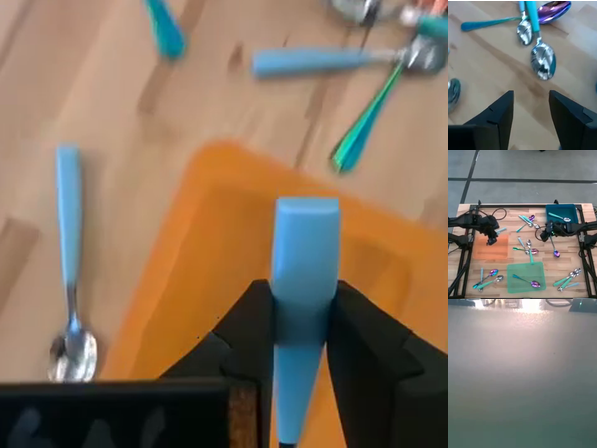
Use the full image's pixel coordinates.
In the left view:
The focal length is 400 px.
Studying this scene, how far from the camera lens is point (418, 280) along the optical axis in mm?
286

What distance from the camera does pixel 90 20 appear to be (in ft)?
0.938

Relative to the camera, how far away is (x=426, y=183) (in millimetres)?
292

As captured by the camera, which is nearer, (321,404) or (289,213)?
(289,213)

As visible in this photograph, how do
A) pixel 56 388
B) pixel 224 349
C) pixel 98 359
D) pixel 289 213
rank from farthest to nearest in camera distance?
1. pixel 98 359
2. pixel 289 213
3. pixel 224 349
4. pixel 56 388

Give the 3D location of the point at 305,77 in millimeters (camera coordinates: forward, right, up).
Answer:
(292, 60, 107)

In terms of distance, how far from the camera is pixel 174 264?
10.93 inches

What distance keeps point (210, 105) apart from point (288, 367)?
223 millimetres

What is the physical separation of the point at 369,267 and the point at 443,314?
0.068 metres

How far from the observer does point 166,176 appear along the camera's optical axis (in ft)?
0.923

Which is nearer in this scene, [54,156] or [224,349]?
[224,349]

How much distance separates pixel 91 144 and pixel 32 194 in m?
0.050

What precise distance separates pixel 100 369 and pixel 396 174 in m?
0.248

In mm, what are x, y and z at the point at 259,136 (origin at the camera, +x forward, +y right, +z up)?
(287, 26, 62)

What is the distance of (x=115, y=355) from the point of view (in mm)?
271

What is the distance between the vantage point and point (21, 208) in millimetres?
275

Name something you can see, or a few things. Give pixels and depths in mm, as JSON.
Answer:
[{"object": "blue handle", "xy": [305, 269], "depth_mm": 92}]

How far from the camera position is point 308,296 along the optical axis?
9.4cm
